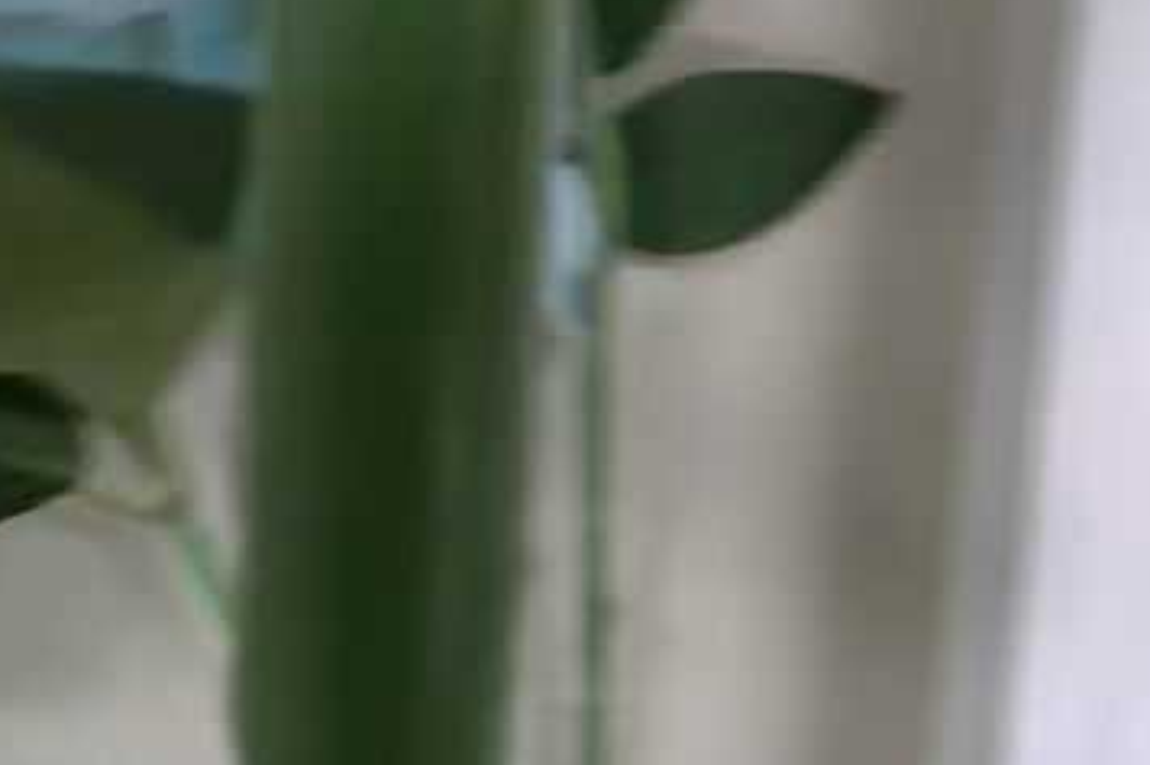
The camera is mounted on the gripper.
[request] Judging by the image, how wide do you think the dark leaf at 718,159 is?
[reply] 2.9 cm
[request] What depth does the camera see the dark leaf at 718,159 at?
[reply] 23.1 cm
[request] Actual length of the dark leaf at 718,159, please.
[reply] 4.0 cm
